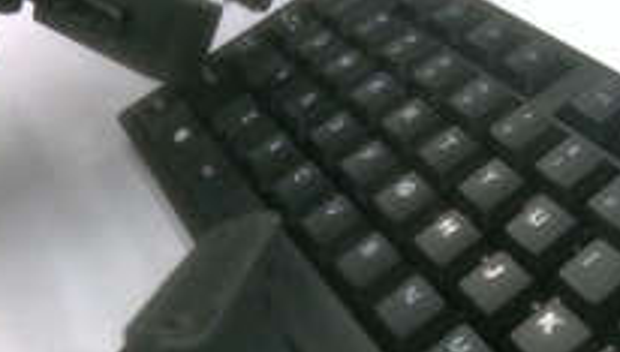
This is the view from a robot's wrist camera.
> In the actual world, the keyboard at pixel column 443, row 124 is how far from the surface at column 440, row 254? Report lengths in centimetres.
4.7
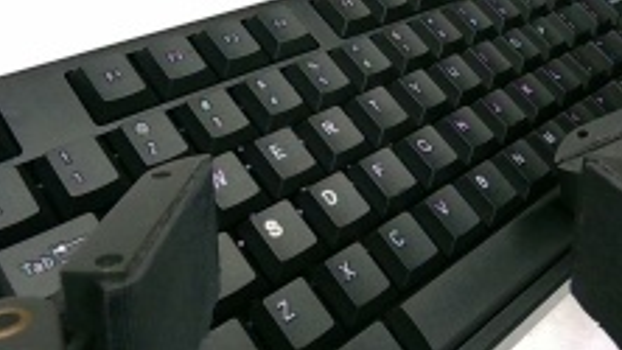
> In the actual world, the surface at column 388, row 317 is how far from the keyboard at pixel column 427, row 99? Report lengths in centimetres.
7.4
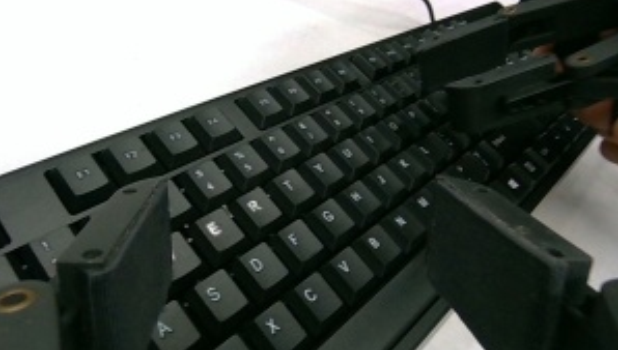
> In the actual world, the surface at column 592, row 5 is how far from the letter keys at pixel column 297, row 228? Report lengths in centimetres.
16.9
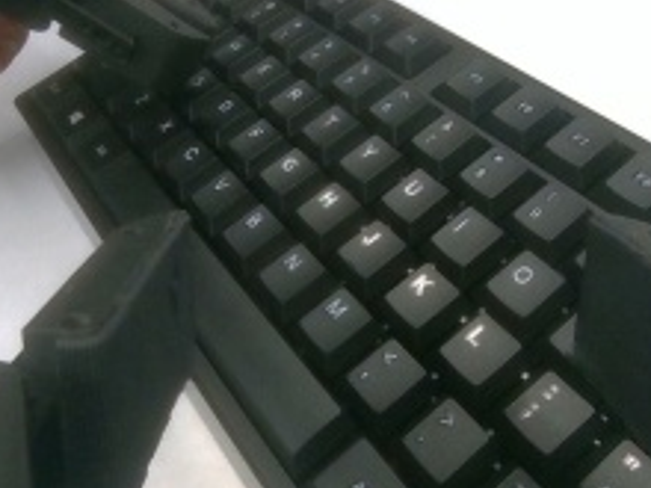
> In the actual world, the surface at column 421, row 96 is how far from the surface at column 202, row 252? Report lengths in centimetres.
7.8
